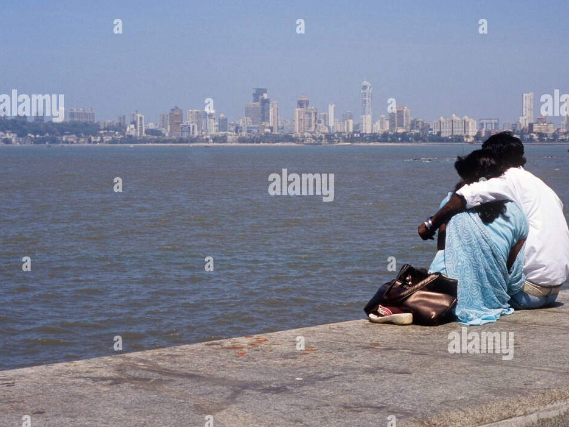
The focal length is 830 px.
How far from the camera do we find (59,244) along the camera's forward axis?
23.1m

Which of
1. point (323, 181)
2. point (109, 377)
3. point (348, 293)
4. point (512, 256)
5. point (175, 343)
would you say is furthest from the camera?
point (323, 181)

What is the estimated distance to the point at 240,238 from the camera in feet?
79.6

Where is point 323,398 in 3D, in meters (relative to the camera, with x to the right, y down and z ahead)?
(0.19, 0.88, 3.97)

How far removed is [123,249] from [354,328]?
1656 cm

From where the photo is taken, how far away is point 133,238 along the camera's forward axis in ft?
79.7

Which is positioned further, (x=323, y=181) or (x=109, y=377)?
(x=323, y=181)

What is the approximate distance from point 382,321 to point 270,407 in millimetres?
2198

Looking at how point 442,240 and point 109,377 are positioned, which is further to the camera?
point 442,240

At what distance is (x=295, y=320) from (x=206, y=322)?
1.34 meters

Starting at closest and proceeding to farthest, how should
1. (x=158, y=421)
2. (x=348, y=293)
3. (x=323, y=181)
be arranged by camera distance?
(x=158, y=421) < (x=348, y=293) < (x=323, y=181)

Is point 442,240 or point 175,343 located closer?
point 442,240

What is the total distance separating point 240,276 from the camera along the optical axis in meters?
16.7

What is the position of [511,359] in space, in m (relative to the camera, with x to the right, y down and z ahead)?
(1.27, 0.82, 4.66)

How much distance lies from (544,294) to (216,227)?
21888 mm

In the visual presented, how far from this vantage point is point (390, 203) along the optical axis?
38.8 metres

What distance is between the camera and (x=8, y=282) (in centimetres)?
1657

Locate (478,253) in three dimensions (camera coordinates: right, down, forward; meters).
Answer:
(1.38, 0.29, 5.93)

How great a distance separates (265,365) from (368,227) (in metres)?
22.6

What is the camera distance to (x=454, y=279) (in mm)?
5918

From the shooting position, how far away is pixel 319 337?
5441 millimetres

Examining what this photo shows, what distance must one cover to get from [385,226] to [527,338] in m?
22.0

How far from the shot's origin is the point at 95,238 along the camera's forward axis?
24.3 metres
